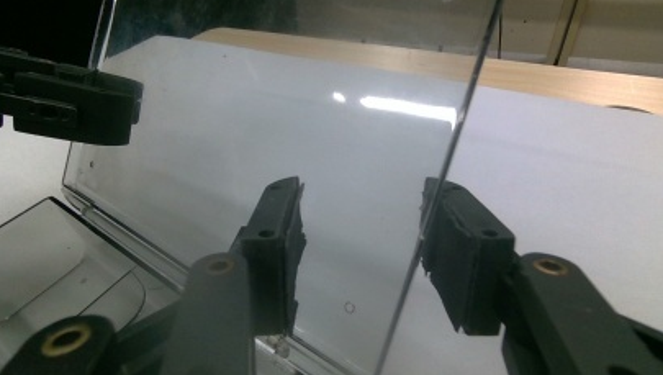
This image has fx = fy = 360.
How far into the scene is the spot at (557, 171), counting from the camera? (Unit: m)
about 0.205 m
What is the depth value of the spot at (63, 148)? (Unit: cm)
about 29.5 cm
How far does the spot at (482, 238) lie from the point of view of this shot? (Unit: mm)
about 64 mm
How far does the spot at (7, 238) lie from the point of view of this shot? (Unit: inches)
about 6.4 in
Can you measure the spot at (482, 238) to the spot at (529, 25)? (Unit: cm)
about 138.8 cm
